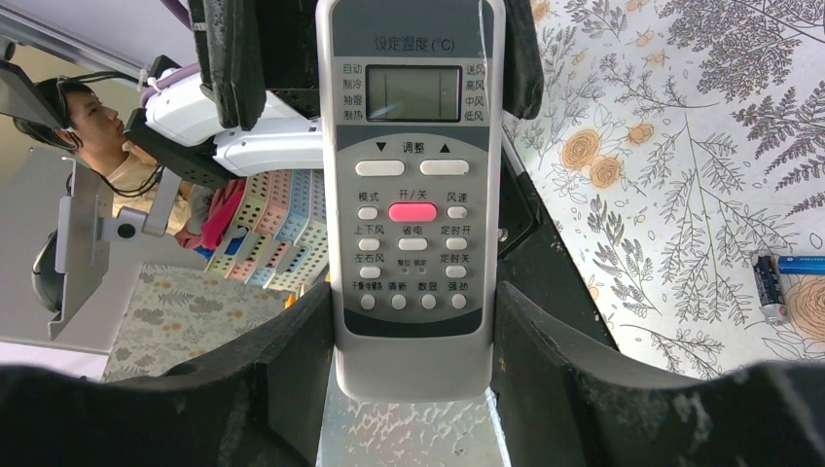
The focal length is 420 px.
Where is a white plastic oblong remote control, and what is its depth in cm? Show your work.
Location: (411, 53)
Edges: (327, 200), (497, 200)
Size in pixels = 497 - 327 = 170 px
Real size ≈ 5.1 cm
Depth = focal length * real size / size in pixels = 420 * 5.1 / 170 = 12.6 cm
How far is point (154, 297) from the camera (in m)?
2.013
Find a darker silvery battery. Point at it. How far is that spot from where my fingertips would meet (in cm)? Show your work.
Where the fingertips would meet: pixel (414, 290), depth ≈ 14.9 cm
Darker silvery battery: pixel (771, 299), depth ≈ 22.7 cm
Forward = object depth - fingertip depth = 22.7 - 14.9 = 7.8 cm
Right of the fingertips ≈ 19.5 cm
Down from the fingertips ≈ 1.5 cm
Distance = sqrt(forward^2 + right^2 + down^2) = sqrt(7.8^2 + 19.5^2 + 1.5^2) = 21.1 cm
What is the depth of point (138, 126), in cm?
40.5
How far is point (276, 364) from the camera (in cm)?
8.2
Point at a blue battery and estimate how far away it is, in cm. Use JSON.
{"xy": [795, 265], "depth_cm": 22.4}
